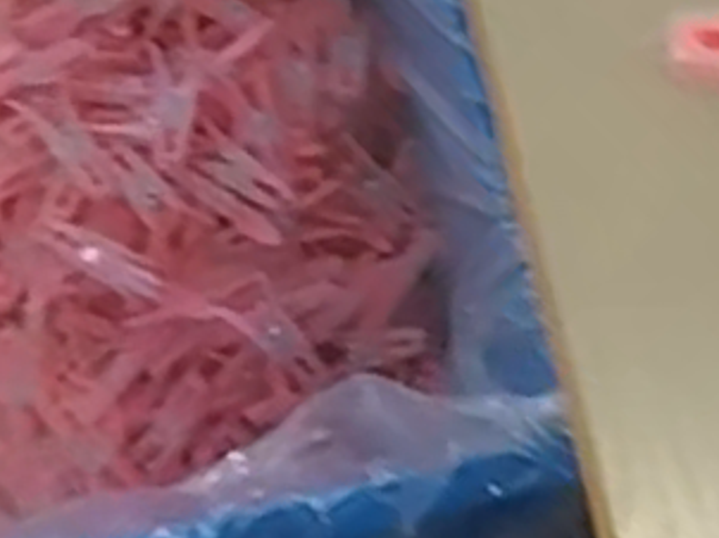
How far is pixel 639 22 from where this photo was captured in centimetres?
34.7

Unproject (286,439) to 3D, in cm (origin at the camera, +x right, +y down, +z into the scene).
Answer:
(-3.8, 9.2, 79.8)

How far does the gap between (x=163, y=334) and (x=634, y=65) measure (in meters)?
0.521

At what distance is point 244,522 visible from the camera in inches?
25.30

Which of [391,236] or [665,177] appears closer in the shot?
[665,177]

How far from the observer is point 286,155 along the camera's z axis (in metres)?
0.864

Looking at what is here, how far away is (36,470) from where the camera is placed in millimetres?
864

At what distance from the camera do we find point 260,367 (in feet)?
2.759

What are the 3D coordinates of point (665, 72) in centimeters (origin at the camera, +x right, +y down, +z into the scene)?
(7.6, -4.8, 34.4)

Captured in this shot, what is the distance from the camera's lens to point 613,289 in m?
0.333

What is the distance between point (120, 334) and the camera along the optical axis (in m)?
0.855

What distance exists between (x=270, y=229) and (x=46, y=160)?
0.447 feet

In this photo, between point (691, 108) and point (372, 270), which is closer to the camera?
point (691, 108)

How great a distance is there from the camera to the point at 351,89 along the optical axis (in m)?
0.868

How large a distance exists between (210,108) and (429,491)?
1.039 feet

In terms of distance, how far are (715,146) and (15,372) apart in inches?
23.03

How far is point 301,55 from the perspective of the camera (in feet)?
2.840

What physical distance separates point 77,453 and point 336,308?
0.170 m

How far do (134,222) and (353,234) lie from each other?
0.425 ft

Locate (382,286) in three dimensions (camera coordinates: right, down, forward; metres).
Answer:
(0.014, 0.010, 0.865)
